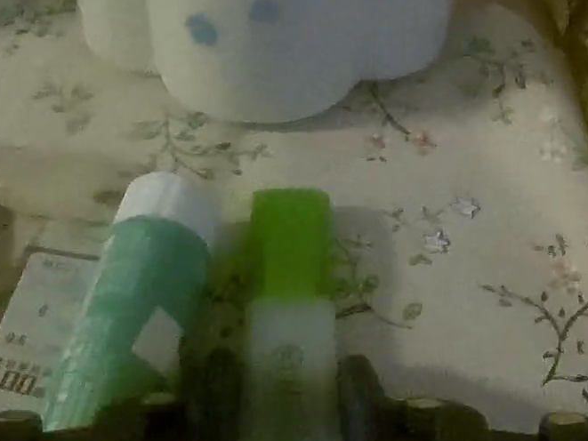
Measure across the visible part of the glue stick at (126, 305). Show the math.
Actual size ≈ 2.5 cm
Edges: (89, 290), (186, 330)
Size in pixels = √((186 - 89)² + (330 - 290)²) = 105 px
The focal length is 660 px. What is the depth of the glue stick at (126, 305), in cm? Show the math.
Depth = focal length × actual size / size in pixels = 660 × 2.5 / 105 = 15.7 cm
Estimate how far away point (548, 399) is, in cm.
16.2
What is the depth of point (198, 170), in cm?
21.2
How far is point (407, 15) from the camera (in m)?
0.215
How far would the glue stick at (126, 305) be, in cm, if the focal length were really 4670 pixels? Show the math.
Depth = focal length × actual size / size in pixels = 4670 × 2.5 / 105 = 111.2 cm
